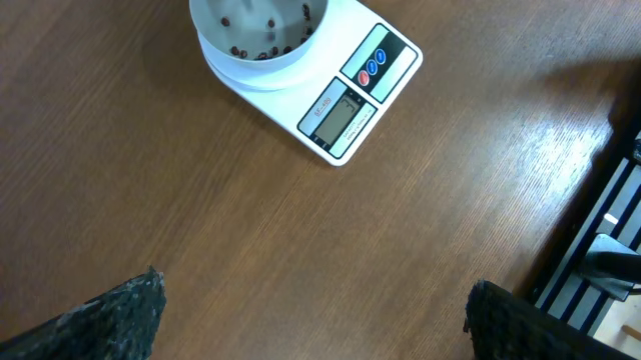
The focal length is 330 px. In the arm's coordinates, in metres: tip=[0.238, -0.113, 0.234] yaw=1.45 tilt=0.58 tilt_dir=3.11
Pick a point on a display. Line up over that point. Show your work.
Display: pixel (331, 129)
Going straight down, the gripper lands at: (332, 240)
Error right in the picture ≈ -0.003 m
Error up in the picture ≈ 0.113 m
Picture right, in the arm's axes = (cos(yaw), sin(yaw)) = (cos(1.45), sin(1.45)) = (0.121, 0.993)
Picture up, in the arm's axes = (-sin(yaw), cos(yaw)) = (-0.993, 0.121)
Move = error right × picture right + error up × picture up = -0.003 × (0.121, 0.993) + 0.113 × (-0.993, 0.121) = (-0.113, 0.011) m
New position = tip + move = (0.238, -0.113) + (-0.113, 0.011) = (0.125, -0.102) m
Distance to move = √((-0.113)² + 0.011²) = 0.114 m
Already lined up (within 0.02 m)? 0.114 ≥ 0.02, so no
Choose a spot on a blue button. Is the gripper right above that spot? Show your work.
Blue button: pixel (382, 56)
Going straight down, the gripper lands at: (332, 240)
Error right in the picture ≈ 0.049 m
Error up in the picture ≈ 0.190 m
Picture right, in the arm's axes = (cos(yaw), sin(yaw)) = (cos(1.45), sin(1.45)) = (0.121, 0.993)
Picture up, in the arm's axes = (-sin(yaw), cos(yaw)) = (-0.993, 0.121)
Move = error right × picture right + error up × picture up = 0.049 × (0.121, 0.993) + 0.190 × (-0.993, 0.121) = (-0.183, 0.072) m
New position = tip + move = (0.238, -0.113) + (-0.183, 0.072) = (0.055, -0.041) m
Distance to move = √((-0.183)² + 0.072²) = 0.197 m
Lined up (within 0.02 m)? 0.197 ≥ 0.02, so no
